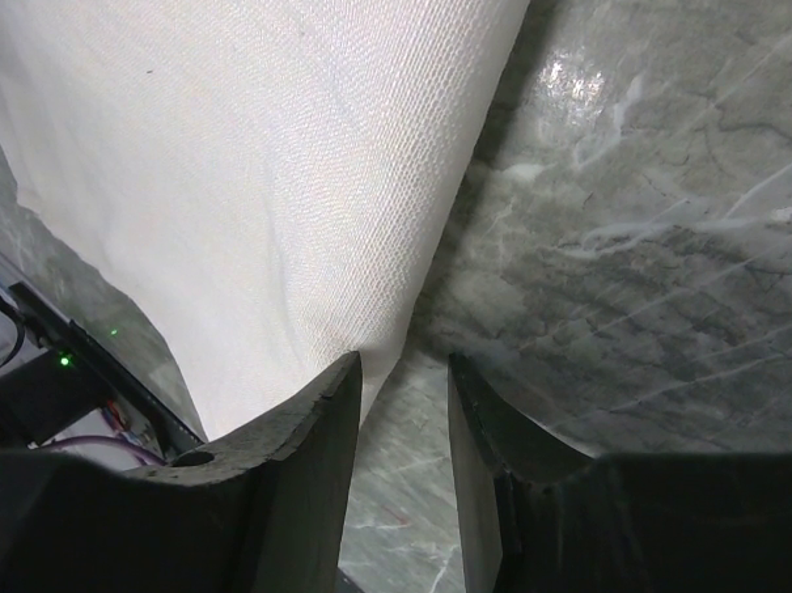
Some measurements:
How far in front of the end effector tip, along its axis, is the cloth at (249, 155), in inches? Answer in JSON.
Answer:
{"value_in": 1.9}
What lateral correction lines the TCP up with the cloth at (249, 155), in inches? Answer in JSON. Use signs: + is right.
Answer:
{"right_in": -1.8}
